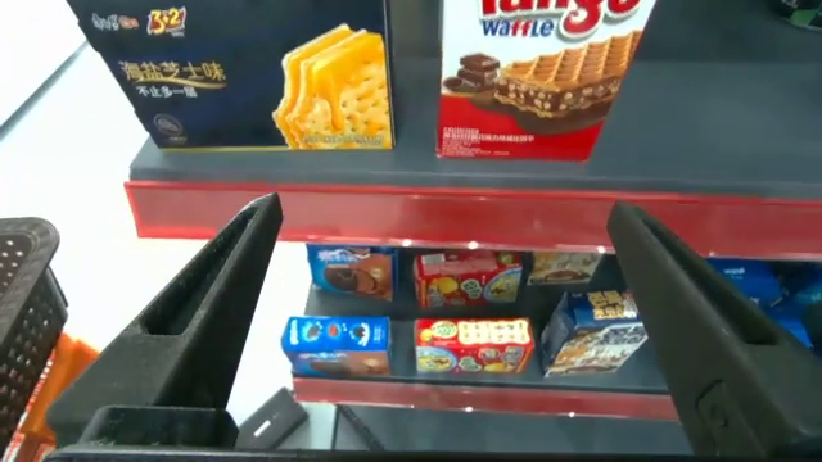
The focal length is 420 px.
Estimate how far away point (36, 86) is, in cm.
197.9
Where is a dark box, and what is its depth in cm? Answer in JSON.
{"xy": [244, 72], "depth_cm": 23.4}
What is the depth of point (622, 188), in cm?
25.5
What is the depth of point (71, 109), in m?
1.868
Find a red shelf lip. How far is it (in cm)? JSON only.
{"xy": [338, 213], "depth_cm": 27.0}
